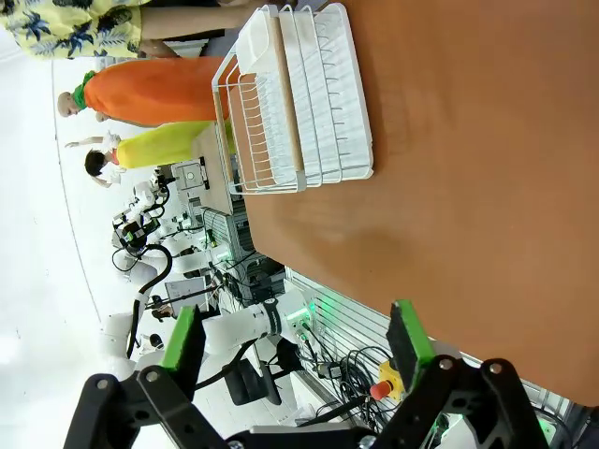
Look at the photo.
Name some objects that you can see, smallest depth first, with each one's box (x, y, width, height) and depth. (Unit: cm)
- white plastic container: [235, 6, 43, 69], 51.5 cm
- red emergency stop button: [370, 381, 23, 19], 69.1 cm
- white dish rack: [212, 4, 161, 191], 72.1 cm

